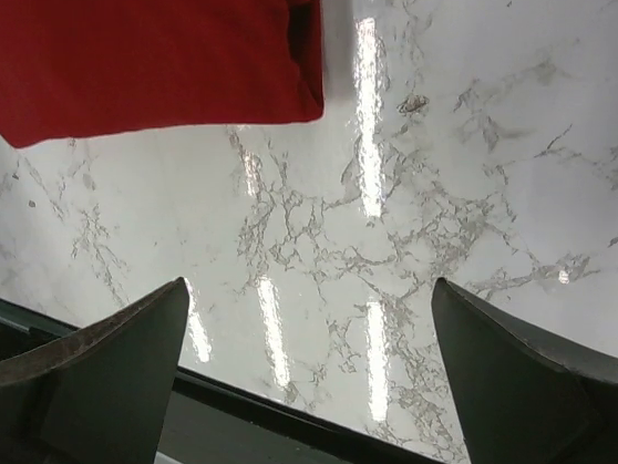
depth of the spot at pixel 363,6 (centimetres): 18
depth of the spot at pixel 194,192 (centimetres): 27
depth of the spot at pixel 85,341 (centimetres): 9
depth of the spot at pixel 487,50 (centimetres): 16
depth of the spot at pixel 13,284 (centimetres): 47
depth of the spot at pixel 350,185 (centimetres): 22
